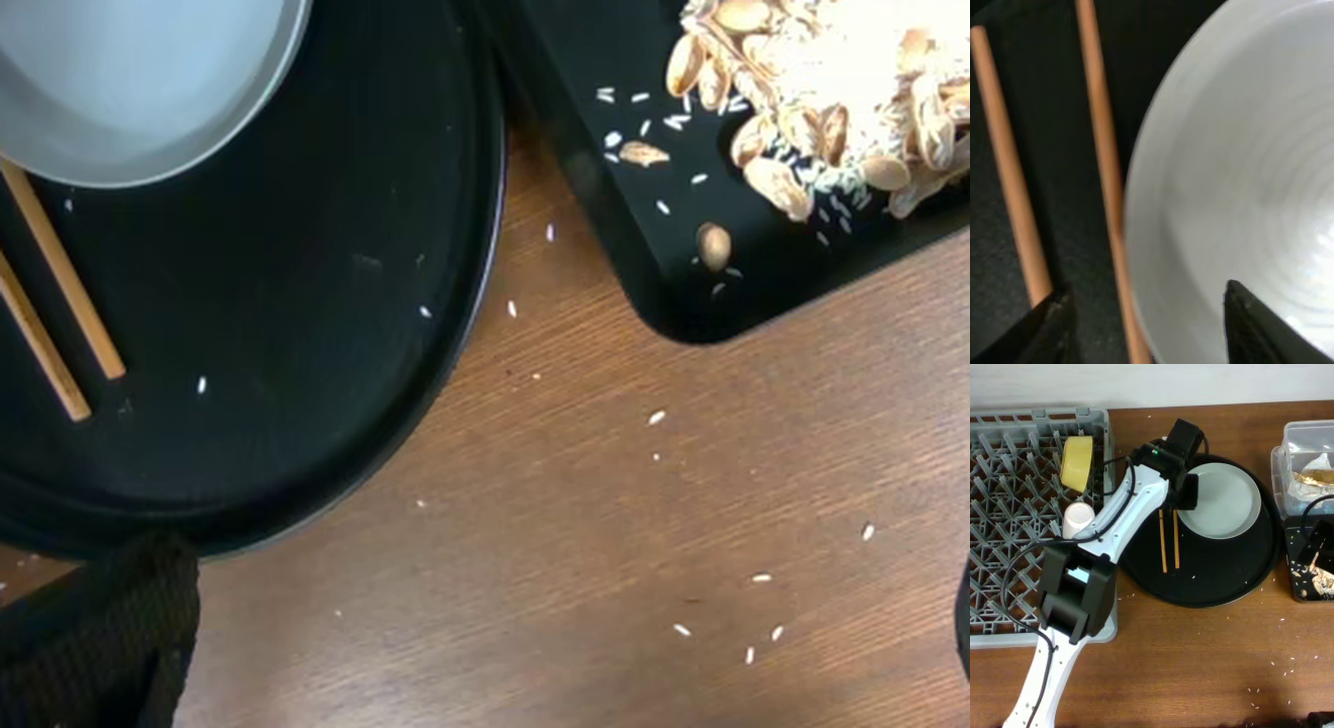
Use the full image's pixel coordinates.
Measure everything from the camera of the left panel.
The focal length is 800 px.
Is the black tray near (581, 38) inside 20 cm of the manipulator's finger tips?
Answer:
No.
